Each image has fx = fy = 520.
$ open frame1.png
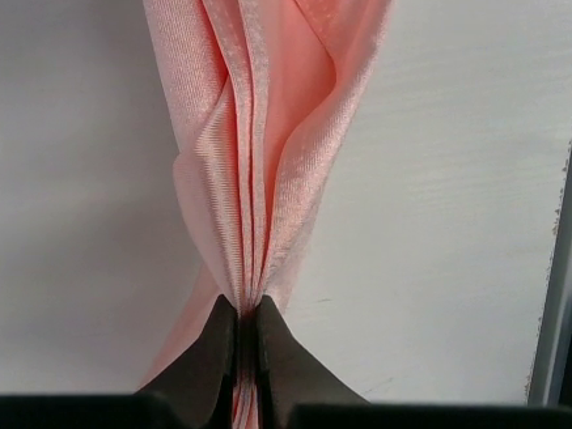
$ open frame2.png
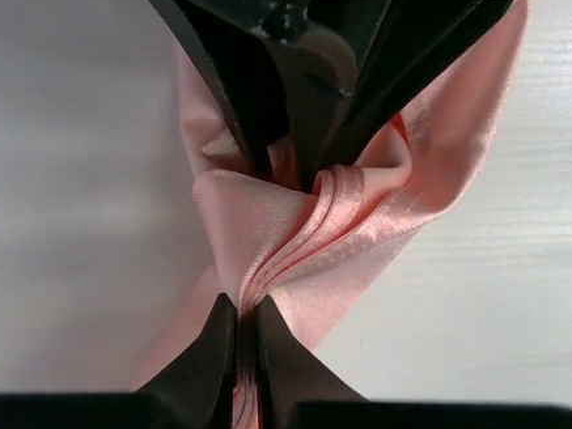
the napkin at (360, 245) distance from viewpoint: 159 mm
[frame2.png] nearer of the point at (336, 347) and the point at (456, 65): The point at (456, 65)
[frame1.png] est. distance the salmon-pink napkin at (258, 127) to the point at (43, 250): 134 mm
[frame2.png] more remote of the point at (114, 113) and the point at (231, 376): The point at (114, 113)
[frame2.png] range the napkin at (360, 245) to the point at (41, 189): 106 mm
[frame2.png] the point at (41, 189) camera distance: 167 mm
